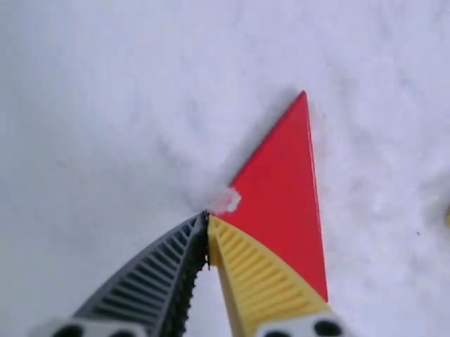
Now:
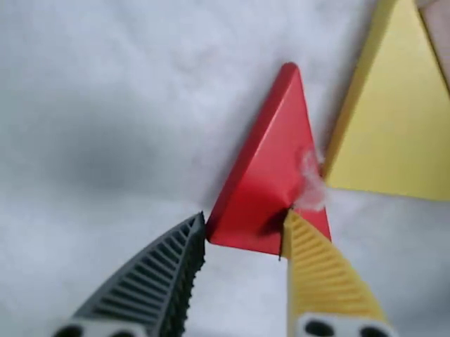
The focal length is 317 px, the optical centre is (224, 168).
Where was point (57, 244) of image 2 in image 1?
[218, 293]
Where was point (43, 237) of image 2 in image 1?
[209, 284]
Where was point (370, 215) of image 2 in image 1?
out of view
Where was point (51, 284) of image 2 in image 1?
out of view
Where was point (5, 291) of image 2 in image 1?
out of view
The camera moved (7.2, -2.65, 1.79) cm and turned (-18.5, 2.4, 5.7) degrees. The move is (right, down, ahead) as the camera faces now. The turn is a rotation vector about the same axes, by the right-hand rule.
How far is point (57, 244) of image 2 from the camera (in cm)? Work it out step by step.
In image 1: (218, 293)
Lens distortion: small
Corrected for the turn = (218, 293) rotated by (18.5, -2.4, -5.7) degrees = (212, 186)
Shift in x = 212 - 57 = 155 px
Pixels from centre = 212 - 224 = -12 px
Depth = (focal length * move right - pixels from centre * move ahead) / shift = (317 * 7.2 - (-12) * 1.79) / 155 = (2282.4 - (-21.48)) / 155 = 2303.88 / 155 = 14.9 cm
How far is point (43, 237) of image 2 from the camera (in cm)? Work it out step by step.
In image 1: (209, 284)
Lens distortion: small
Corrected for the turn = (209, 284) rotated by (18.5, -2.4, -5.7) degrees = (203, 179)
Shift in x = 203 - 43 = 160 px
Pixels from centre = 203 - 224 = -21 px
Depth = (focal length * move right - pixels from centre * move ahead) / shift = (317 * 7.2 - (-21) * 1.79) / 160 = (2282.4 - (-37.59)) / 160 = 2319.99 / 160 = 14.5 cm
